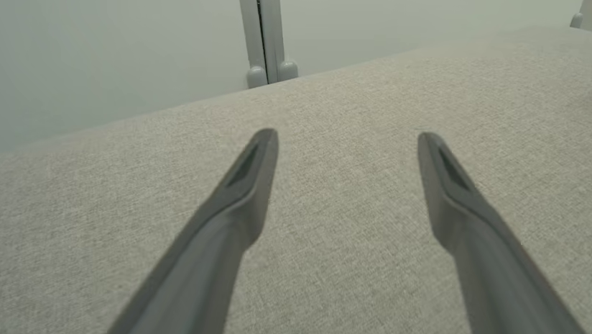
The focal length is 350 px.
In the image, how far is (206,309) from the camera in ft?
0.223

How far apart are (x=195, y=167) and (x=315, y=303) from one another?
13.0 centimetres

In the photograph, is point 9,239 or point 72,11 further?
point 72,11

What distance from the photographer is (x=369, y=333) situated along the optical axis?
0.508 ft

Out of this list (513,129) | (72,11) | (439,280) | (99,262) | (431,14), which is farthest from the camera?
(431,14)

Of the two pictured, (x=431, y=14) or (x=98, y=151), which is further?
(x=431, y=14)

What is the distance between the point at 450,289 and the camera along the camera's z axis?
0.545ft

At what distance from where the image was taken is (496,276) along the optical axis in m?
0.069

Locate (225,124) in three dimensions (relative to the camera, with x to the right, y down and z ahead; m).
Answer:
(-0.057, -0.035, 0.294)

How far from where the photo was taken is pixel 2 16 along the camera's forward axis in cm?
50.6

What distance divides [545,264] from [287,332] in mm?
132

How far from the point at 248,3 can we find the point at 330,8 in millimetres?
168

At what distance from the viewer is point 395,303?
0.163 meters

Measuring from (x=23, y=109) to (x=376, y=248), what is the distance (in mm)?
639

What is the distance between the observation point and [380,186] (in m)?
0.219

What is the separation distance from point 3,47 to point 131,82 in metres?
0.178

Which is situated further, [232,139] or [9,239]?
[232,139]

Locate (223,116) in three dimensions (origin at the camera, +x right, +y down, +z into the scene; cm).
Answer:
(-6.1, -4.3, 30.6)

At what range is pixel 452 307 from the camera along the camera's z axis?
160 mm

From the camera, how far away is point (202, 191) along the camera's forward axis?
0.750ft

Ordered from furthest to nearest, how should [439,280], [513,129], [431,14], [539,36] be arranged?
1. [431,14]
2. [539,36]
3. [513,129]
4. [439,280]

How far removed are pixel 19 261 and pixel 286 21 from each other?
0.592 m

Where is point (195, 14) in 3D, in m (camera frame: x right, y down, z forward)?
(-0.174, -0.265, 0.605)
